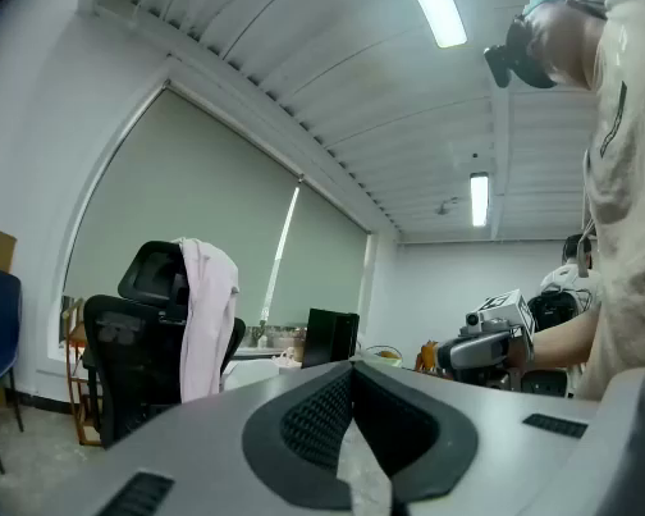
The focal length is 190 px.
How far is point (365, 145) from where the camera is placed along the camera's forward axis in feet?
6.52

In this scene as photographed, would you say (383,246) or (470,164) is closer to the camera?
(470,164)

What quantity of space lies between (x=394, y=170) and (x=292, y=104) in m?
1.42

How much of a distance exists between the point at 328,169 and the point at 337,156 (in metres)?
0.21

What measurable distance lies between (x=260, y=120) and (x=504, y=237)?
3.89 metres

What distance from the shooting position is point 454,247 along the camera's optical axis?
10.121ft

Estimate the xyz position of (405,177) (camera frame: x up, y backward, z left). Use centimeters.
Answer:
(108.3, -230.0, -106.0)

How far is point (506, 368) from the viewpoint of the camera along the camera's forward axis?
6.37 inches

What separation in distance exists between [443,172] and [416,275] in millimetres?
2038

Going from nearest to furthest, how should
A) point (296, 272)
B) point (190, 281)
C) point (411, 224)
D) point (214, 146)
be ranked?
point (190, 281)
point (214, 146)
point (296, 272)
point (411, 224)

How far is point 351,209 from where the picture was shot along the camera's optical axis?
2808 mm

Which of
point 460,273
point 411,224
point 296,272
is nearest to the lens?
point 296,272

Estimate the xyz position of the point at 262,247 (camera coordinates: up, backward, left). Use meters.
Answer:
(0.108, -2.015, 0.623)

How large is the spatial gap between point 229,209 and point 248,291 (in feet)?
2.66

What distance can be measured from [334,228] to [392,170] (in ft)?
3.66

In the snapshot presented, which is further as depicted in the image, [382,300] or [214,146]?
[382,300]

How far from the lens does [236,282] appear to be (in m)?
0.57

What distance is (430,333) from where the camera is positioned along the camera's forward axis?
2.86 meters

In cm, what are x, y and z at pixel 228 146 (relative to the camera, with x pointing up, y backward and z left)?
(105.4, -166.3, 91.7)

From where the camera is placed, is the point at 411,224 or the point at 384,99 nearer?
the point at 384,99

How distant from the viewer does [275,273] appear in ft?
6.97

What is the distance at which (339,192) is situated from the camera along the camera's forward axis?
8.366 ft

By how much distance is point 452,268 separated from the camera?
9.839ft
